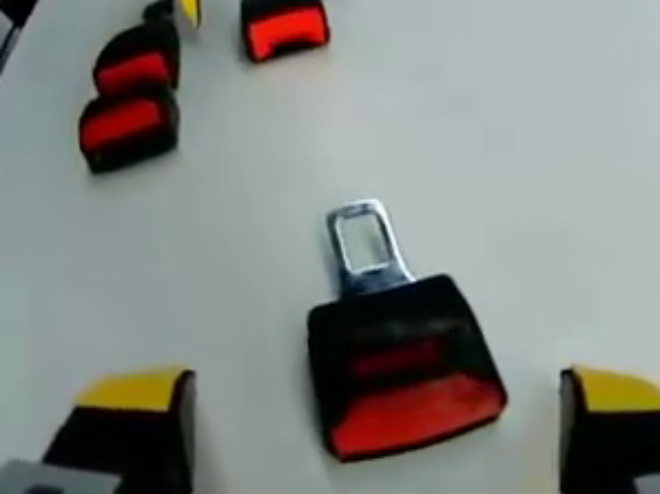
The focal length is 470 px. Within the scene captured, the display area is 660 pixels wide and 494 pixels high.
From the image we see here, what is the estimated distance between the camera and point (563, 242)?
163mm

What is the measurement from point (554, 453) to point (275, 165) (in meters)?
0.162

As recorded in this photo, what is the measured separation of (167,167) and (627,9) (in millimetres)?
321

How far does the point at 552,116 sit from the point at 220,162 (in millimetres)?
163

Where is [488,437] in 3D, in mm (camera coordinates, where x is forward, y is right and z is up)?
(129, 47, -60)

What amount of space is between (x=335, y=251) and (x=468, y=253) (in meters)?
0.049

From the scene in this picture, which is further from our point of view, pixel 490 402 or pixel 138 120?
pixel 138 120

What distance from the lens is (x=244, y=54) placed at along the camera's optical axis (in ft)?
0.888

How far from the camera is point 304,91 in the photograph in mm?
239

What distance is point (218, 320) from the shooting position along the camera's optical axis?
0.549ft

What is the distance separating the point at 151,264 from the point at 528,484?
16.1cm

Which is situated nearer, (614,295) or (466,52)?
(614,295)

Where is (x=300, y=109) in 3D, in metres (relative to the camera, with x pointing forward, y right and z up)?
(0.230, -0.016, 0.069)

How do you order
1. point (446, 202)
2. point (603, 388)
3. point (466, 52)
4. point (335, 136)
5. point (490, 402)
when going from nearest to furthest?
point (603, 388) → point (490, 402) → point (446, 202) → point (335, 136) → point (466, 52)

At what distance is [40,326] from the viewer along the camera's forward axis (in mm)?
174

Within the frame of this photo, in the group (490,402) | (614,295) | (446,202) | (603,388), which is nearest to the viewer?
(603,388)

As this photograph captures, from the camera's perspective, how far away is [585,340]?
0.459 feet

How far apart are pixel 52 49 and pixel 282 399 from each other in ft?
1.224

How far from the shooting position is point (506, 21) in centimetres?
25.6

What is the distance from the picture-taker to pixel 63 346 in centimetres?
16.7

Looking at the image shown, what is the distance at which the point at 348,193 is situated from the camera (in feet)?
0.634

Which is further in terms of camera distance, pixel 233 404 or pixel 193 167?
pixel 193 167

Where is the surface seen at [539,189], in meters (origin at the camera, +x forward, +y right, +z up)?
(0.179, 0.087, 0.022)
